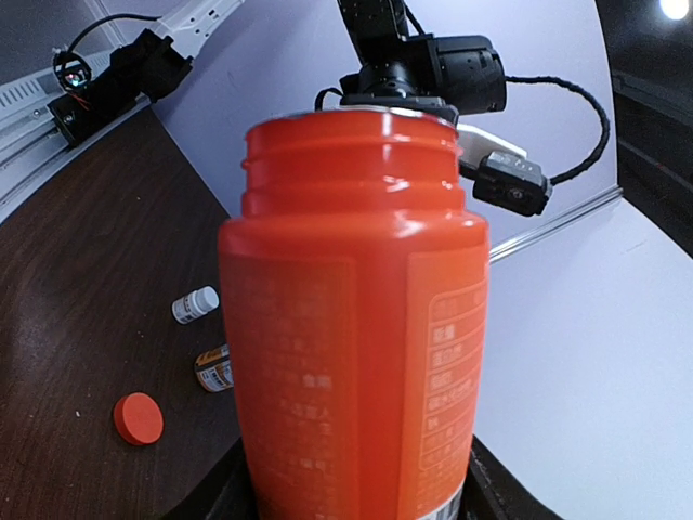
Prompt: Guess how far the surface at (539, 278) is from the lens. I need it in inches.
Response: 33.1in.

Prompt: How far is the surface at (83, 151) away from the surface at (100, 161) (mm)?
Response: 29mm.

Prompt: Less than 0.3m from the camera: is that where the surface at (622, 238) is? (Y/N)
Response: N.

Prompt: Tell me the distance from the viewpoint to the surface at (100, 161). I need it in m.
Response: 0.394m.

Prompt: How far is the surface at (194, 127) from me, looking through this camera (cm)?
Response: 66.2cm.

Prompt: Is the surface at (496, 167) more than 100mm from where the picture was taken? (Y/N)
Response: Y.

